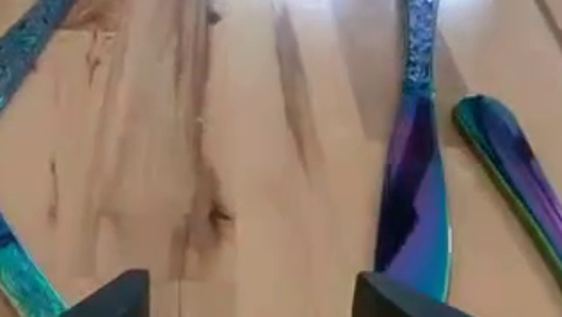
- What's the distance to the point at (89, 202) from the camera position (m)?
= 0.16
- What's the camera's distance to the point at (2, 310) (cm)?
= 13
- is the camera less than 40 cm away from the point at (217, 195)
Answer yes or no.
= yes
